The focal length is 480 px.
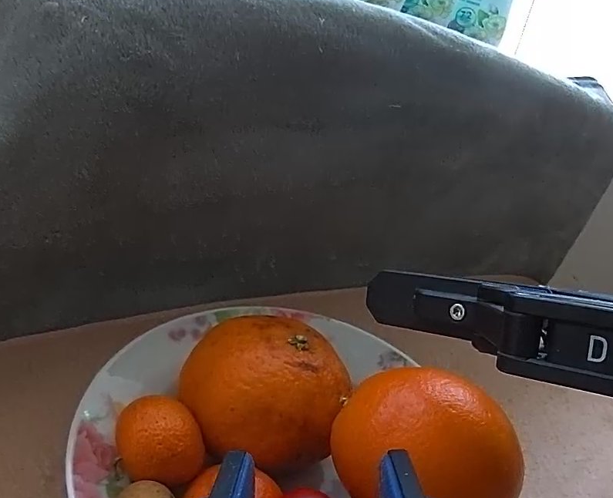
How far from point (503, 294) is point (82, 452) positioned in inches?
6.17

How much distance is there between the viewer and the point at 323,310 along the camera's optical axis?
0.29 meters

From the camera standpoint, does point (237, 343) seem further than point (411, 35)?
No

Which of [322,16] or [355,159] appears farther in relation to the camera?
[355,159]

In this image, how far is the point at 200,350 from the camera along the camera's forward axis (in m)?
0.19

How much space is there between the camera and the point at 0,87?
0.15 meters

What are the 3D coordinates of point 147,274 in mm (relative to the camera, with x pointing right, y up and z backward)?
(-80, -11, -230)

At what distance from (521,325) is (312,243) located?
0.589 ft

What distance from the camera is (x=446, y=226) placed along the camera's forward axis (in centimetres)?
32.1

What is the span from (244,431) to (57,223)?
0.12m

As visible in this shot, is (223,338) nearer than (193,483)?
No

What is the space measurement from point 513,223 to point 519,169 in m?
0.05

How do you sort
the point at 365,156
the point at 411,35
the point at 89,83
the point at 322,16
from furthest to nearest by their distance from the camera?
the point at 365,156, the point at 411,35, the point at 322,16, the point at 89,83

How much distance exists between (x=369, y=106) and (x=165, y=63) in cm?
10.7

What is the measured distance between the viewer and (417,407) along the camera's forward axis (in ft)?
0.49

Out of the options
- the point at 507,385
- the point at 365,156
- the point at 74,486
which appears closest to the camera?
the point at 74,486

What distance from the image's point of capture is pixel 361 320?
11.58 inches

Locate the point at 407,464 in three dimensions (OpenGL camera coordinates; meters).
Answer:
(0.025, -0.051, -0.104)

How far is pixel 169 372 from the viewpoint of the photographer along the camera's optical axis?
0.21 m

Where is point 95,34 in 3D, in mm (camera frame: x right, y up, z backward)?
(-79, 86, -157)

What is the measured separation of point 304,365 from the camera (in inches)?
7.07

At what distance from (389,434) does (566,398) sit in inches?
8.25

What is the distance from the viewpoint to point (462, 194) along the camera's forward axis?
12.09 inches
